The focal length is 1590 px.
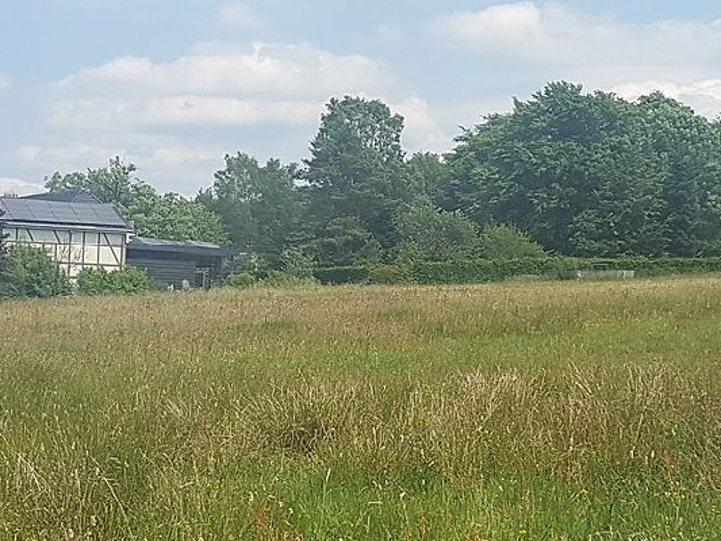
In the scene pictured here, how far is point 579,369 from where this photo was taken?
1374 centimetres

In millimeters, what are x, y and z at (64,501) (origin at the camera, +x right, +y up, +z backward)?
(-1397, -1093, -7637)

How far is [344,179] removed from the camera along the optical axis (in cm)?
7059

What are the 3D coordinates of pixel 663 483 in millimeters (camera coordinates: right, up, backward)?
(1554, -1091, -8082)

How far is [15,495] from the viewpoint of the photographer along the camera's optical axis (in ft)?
25.3

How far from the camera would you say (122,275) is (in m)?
57.9

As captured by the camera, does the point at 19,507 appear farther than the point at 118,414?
No

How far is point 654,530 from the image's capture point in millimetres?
6900

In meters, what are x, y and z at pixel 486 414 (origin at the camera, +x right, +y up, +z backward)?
(0.79, -0.90, -9.89)

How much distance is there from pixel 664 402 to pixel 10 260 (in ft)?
130

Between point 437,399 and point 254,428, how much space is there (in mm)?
1296

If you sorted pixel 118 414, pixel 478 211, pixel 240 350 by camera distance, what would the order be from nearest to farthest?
pixel 118 414 < pixel 240 350 < pixel 478 211

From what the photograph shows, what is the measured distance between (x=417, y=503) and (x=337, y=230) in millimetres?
58040

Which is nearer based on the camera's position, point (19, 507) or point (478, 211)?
point (19, 507)

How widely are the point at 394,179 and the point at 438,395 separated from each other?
58630 mm

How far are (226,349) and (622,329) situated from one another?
5928 millimetres

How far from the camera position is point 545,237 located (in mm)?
67102

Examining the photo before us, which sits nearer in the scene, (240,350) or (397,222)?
(240,350)

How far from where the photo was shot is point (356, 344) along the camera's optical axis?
741 inches

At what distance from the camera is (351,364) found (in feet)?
52.2

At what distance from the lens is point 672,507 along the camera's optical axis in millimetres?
7390

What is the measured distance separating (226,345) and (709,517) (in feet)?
40.3

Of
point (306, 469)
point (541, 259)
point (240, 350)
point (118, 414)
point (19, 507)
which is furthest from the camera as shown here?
point (541, 259)
